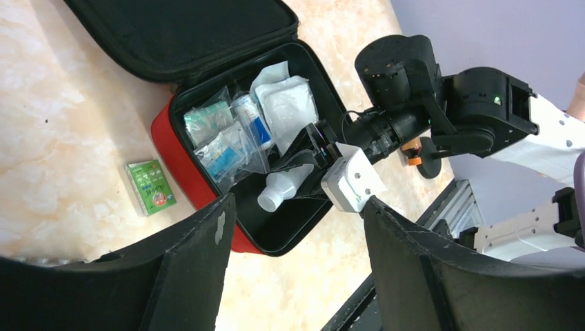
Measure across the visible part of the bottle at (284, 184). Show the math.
True size ~ 4.4 cm
Edge pixels: (270, 174), (296, 193)
Size in pixels = sqrt((296 - 270)**2 + (193 - 174)**2) = 32 px
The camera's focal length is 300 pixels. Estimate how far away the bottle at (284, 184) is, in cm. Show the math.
Depth = focal length * true size / size in pixels = 300 * 4.4 / 32 = 41.2 cm
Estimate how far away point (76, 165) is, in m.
0.318
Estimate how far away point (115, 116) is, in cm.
35.0
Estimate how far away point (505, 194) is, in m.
0.852
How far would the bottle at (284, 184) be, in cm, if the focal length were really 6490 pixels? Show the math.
Depth = focal length * true size / size in pixels = 6490 * 4.4 / 32 = 892.4 cm
